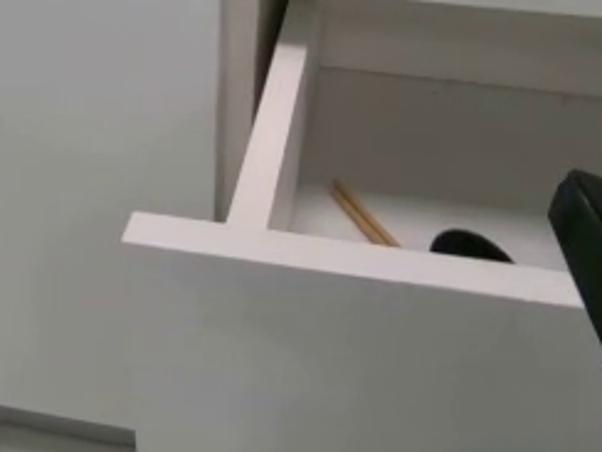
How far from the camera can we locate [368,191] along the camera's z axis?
58.2cm

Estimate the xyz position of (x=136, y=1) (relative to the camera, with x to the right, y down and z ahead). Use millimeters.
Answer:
(-92, -125, 447)

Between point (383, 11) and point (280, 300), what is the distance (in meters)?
0.446

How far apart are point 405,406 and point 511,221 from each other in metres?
0.301

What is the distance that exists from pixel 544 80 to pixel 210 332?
0.493m

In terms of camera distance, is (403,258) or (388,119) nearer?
(403,258)

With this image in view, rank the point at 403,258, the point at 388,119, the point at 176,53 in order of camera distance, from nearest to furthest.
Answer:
the point at 403,258 < the point at 176,53 < the point at 388,119

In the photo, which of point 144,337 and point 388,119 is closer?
point 144,337

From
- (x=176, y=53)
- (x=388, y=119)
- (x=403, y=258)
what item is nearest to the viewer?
(x=403, y=258)

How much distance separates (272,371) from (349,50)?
1.435 ft

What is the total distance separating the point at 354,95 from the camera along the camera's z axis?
663 mm

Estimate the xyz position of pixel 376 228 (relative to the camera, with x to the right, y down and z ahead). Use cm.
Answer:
(4.8, 0.2, 54.7)

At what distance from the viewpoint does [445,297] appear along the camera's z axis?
0.866 feet

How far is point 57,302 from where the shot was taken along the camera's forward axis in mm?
592

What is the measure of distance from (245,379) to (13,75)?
0.913 feet

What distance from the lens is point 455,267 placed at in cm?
27.1

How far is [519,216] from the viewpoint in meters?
0.584

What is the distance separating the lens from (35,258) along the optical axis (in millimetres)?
567

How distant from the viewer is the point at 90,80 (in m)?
0.479

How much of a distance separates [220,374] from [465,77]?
1.507ft

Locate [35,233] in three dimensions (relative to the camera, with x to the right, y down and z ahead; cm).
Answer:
(-18.7, 0.5, 55.3)

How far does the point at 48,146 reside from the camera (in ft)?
1.671
